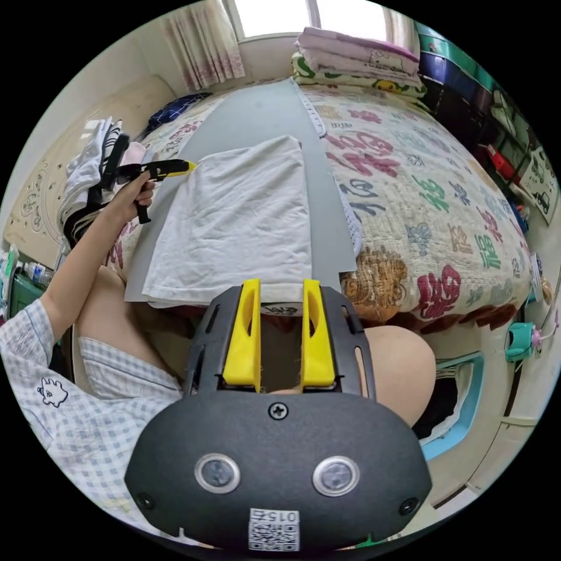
Question: If I'm looking through this camera, how far away is the point at (234,236)? A rough figure will do.
Answer: 28 centimetres

Question: Could you estimate how far the point at (252,144) is from the camera? A rough figure will do.
Answer: 38 centimetres

Question: Taking depth into account, what's the distance between the point at (252,144) and the point at (175,161)? A rough figure will do.
Answer: 23 centimetres

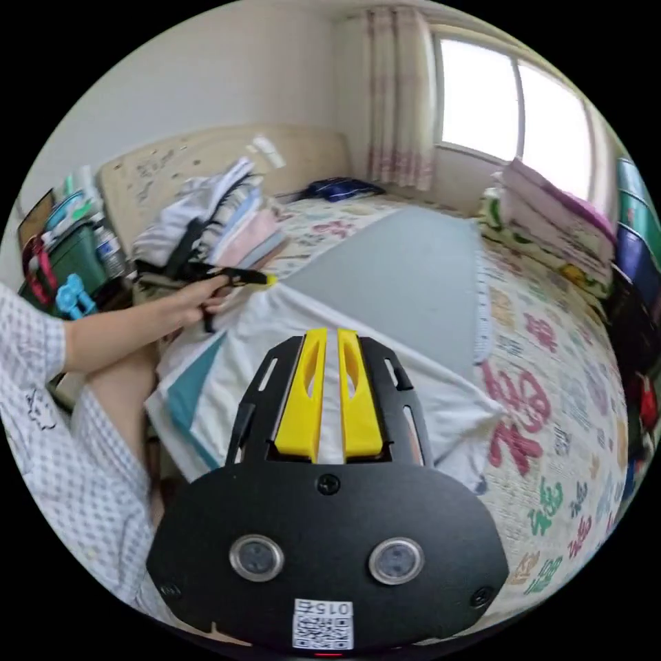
Question: If I'm looking through this camera, how far away is the point at (337,218)? A rough figure will do.
Answer: 94 centimetres

Question: Could you estimate how far the point at (460,213) is from the camera? A rough figure will do.
Answer: 122 centimetres

Question: Taking depth into account, what's the distance between the point at (434,193) and the point at (363,240)? A rough figure will do.
Answer: 139 centimetres

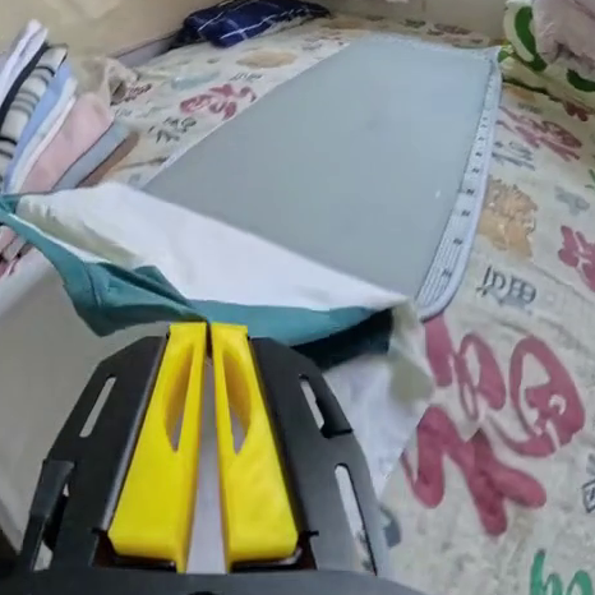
Question: If I'm looking through this camera, how far away is the point at (404,109)? A rough figure will do.
Answer: 78 centimetres

Question: Could you estimate how far the point at (44,309) is from the camera? A rough figure will do.
Answer: 43 centimetres

Question: Taking depth into account, what's the distance between the point at (44,309) and the point at (469,139)? A rough figure will do.
Answer: 86 centimetres

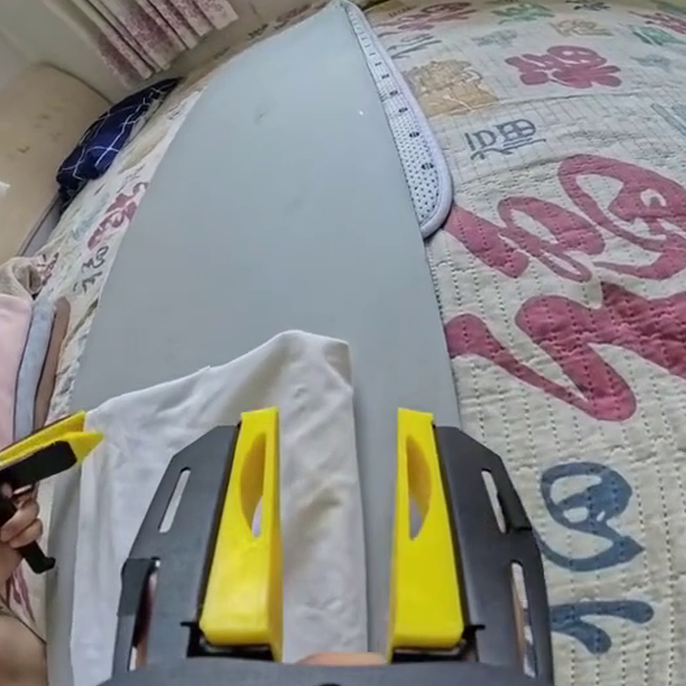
Question: If I'm looking through this camera, how far away is the point at (346,205)? A rough figure will do.
Answer: 36 centimetres

Question: Could you estimate how far the point at (355,124) is from the camera? A rough figure will do.
Answer: 45 centimetres

Question: Taking depth into account, what's the distance between the point at (197,172) and the point at (561,329)? A rough figure will do.
Answer: 62 centimetres

